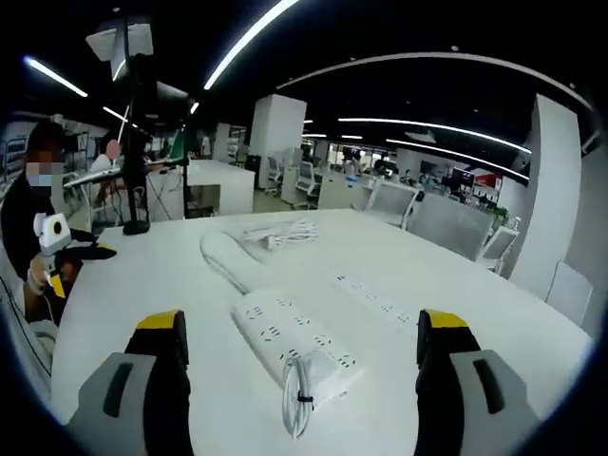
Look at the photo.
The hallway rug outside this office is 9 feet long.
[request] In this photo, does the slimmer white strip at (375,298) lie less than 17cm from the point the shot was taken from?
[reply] No
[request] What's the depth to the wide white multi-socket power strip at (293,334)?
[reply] 23.5cm
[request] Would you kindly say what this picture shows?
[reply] The picture shows a gripper's view of white power strips and cables on a white table in an open office.
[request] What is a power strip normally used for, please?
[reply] Powering several electrical devices from one outlet.
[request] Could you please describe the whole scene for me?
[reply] A white table in a large open office holds white power strips and bundled white cables, with two gripper jaws showing at the bottom of the view. A person wearing a face mask is at the left, holding a white and yellow device. Behind the table are more desks, chairs and white pillars under long ceiling lights.
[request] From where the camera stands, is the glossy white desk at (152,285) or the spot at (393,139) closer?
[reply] The glossy white desk at (152,285)
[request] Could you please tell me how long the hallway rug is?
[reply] The hallway rug is 9 feet long.
